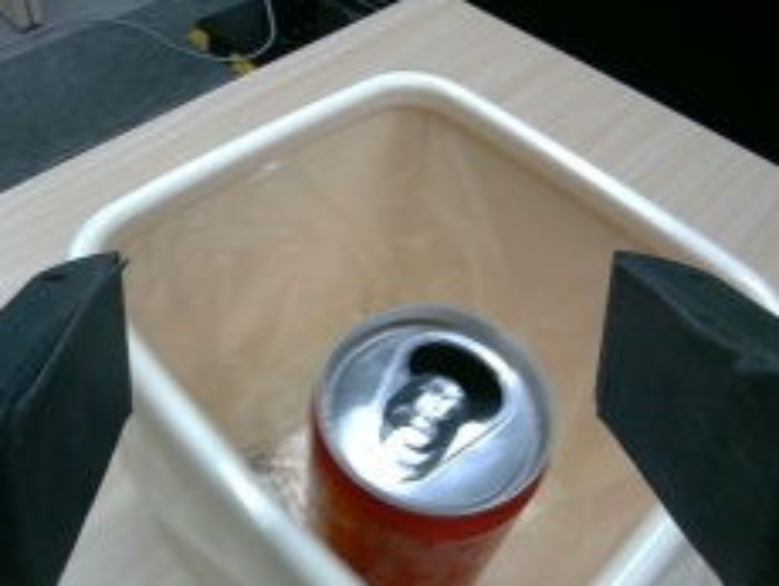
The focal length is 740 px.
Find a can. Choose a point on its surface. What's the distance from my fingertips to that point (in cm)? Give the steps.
Where the fingertips would meet: pixel (374, 300), depth ≈ 11.4 cm
Can: pixel (435, 418), depth ≈ 16.8 cm
Forward = object depth − fingertip depth = 16.8 − 11.4 = 5.4 cm
Right of the fingertips ≈ 1.9 cm
Down from the fingertips ≈ 3.1 cm
Total distance = √(forward² + right² + down²) = √(5.4² + 1.9² + 3.1²) = 6.5 cm
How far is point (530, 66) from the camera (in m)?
0.537
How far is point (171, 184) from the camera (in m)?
0.215
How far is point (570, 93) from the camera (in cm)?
51.6
